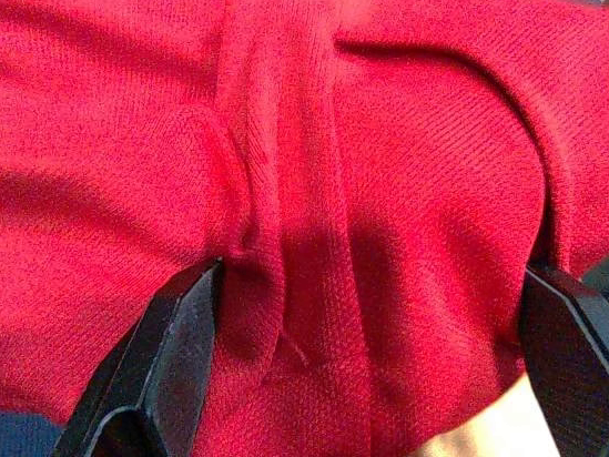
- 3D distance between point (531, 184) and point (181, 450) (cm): 8.0
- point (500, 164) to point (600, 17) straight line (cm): 4.2
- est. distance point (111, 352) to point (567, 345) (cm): 8.0
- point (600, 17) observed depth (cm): 9.2
